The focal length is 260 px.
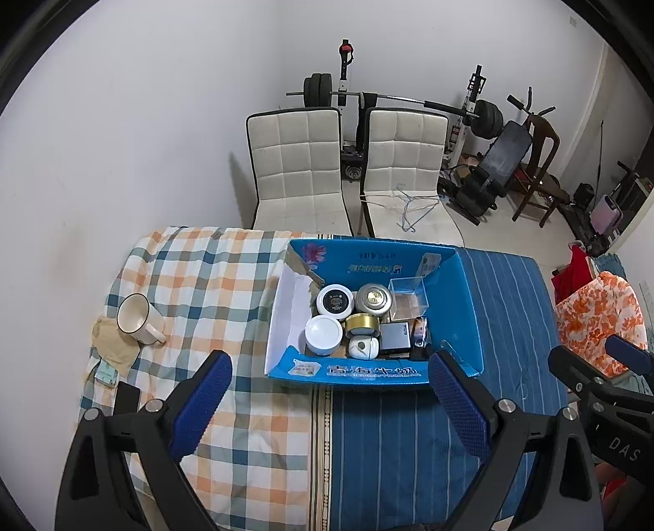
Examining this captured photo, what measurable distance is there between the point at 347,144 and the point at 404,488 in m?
2.25

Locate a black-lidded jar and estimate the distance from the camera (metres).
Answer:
(335, 299), 0.492 metres

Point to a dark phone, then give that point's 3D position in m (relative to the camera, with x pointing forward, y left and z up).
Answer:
(128, 398), at (0.376, 0.442, -0.285)

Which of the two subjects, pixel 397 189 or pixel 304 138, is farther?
pixel 397 189

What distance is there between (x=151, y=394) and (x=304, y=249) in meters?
0.45

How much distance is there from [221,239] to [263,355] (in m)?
0.33

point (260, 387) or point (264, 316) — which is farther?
point (264, 316)

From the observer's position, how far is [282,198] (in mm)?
1190

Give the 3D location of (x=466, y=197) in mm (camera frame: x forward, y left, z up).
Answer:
(1658, -1039, 523)

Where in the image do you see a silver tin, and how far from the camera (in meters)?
(373, 298), 0.467 meters

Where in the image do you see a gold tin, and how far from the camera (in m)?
[361,323], 0.440 m

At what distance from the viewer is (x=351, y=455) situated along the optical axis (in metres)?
0.35

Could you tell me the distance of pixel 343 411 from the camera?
1.299 ft

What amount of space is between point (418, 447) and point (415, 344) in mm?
201

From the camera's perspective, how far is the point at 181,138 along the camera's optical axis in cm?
69.4

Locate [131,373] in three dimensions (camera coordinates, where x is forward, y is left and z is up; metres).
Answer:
(0.412, 0.444, -0.236)

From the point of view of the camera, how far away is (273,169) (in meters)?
1.08

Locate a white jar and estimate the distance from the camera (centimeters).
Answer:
[324, 334], 44.0 centimeters

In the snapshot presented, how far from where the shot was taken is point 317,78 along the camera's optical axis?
4.619ft

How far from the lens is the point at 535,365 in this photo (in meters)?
0.42

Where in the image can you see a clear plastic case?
(408, 293)

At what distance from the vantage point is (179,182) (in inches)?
29.42

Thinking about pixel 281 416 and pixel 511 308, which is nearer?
pixel 281 416
